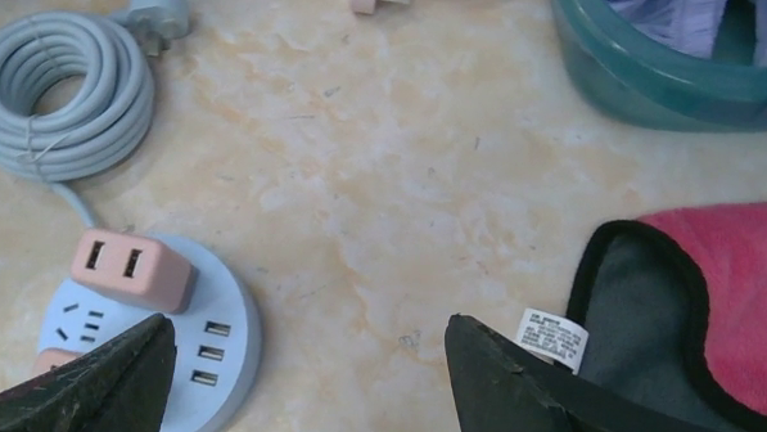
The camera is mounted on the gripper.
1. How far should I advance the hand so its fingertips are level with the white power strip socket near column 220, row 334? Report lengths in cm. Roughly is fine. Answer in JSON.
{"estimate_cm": 6}
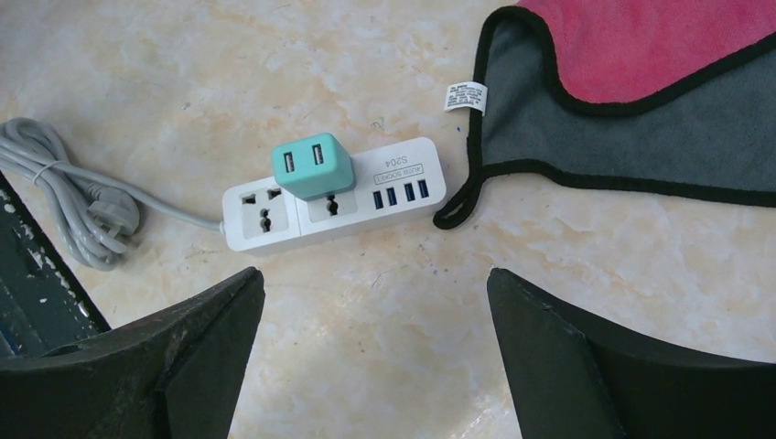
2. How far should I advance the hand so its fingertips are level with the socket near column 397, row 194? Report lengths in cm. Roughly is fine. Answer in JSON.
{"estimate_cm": 11}
